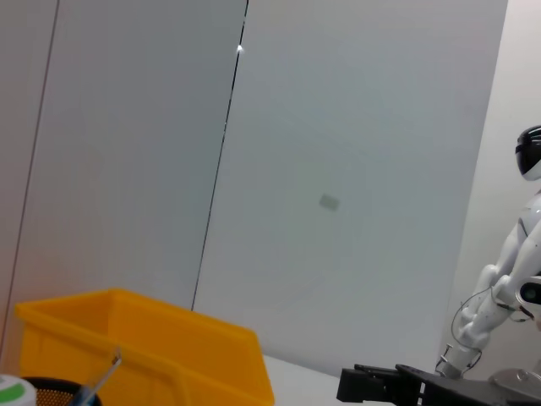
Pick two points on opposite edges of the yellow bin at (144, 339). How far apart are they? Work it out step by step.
True span ≈ 22.2 cm
Edge pixels: (21, 347), (259, 347)
Span in pixels = 259 - 21 = 238 px
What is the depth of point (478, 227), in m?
2.423
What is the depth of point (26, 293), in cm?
51.8
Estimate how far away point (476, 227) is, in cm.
242.4
